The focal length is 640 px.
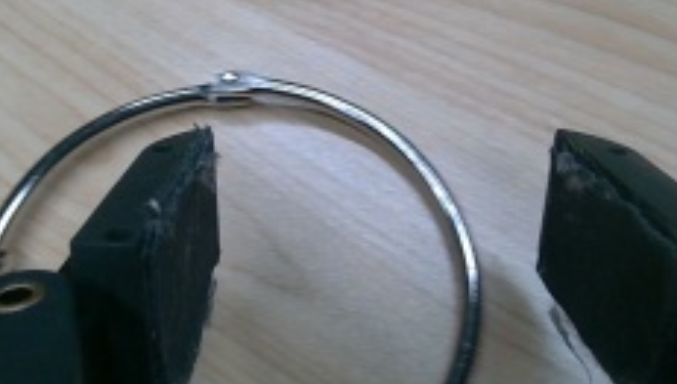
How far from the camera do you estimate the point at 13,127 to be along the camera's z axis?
0.133 m

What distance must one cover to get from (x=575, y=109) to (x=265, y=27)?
0.071 m

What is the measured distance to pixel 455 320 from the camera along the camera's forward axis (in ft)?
0.377

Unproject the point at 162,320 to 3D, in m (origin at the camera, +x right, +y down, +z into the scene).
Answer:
(-0.019, 0.014, 0.071)

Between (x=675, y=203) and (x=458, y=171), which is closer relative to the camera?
(x=675, y=203)

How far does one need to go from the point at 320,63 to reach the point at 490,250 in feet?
0.180

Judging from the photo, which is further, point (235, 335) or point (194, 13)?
point (194, 13)

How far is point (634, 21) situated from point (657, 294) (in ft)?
0.315

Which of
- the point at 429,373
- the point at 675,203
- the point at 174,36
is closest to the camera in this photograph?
the point at 675,203

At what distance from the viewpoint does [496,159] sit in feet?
0.425

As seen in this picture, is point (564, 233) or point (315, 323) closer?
point (564, 233)

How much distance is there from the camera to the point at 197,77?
0.138 metres

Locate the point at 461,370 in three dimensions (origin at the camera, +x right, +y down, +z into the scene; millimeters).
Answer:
(21, 30, 109)

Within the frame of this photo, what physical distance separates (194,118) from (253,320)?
4.5 centimetres

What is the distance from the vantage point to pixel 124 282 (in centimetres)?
6.7

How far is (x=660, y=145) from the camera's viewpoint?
0.132 metres

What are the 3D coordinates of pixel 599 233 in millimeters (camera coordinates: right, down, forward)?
(34, 5, 83)

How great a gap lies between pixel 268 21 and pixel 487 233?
0.069 m

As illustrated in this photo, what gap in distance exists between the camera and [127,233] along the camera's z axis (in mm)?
69

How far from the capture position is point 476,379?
0.111 m

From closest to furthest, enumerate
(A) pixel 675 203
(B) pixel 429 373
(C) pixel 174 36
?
(A) pixel 675 203 < (B) pixel 429 373 < (C) pixel 174 36

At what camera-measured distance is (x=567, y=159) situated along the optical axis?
0.298 feet
